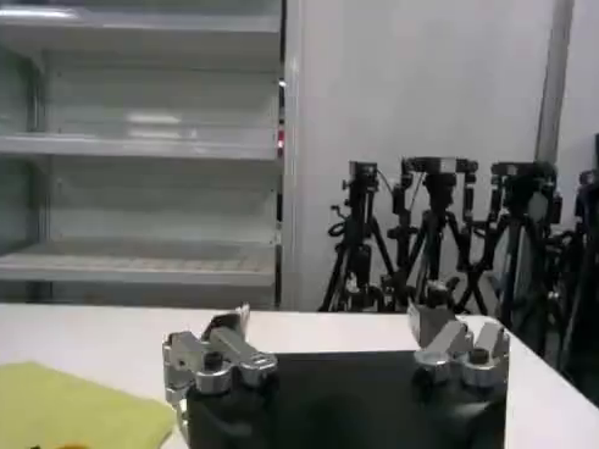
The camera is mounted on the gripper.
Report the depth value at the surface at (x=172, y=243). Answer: Roughly 1.51 meters from the viewpoint.
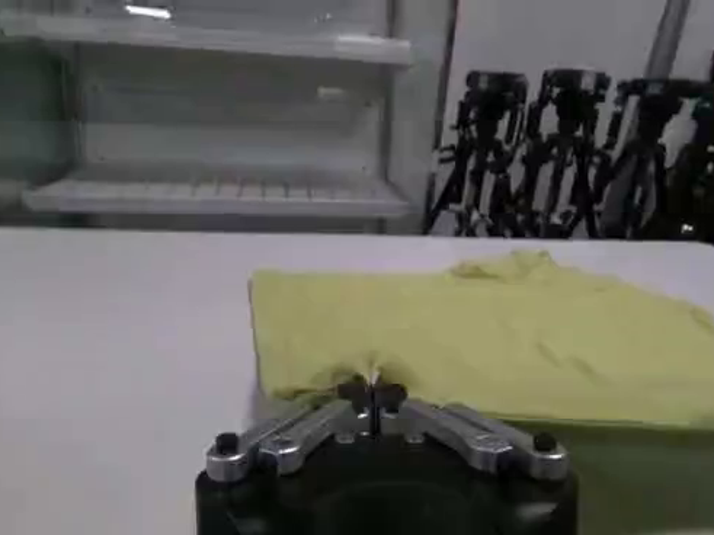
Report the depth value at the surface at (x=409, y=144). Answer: Roughly 1.24 meters from the viewpoint.
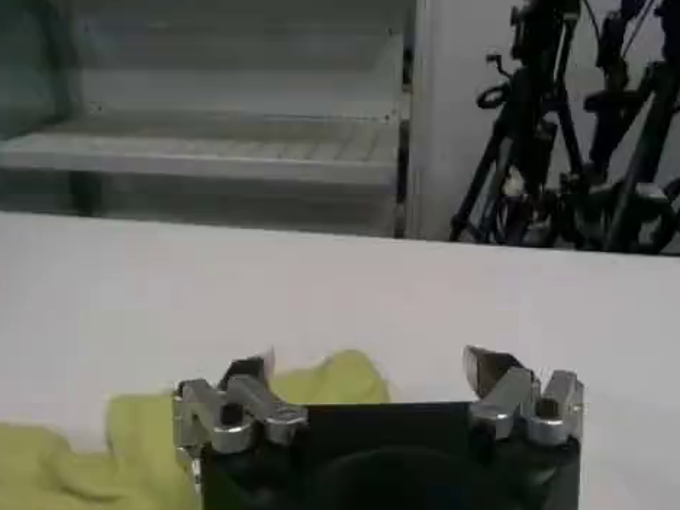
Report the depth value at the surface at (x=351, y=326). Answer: Roughly 0.33 meters from the viewpoint.
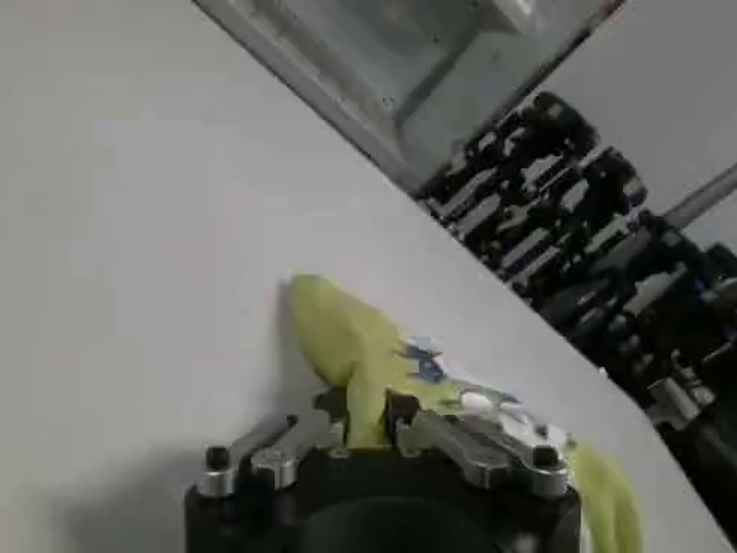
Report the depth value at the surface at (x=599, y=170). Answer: Roughly 1.25 meters from the viewpoint.
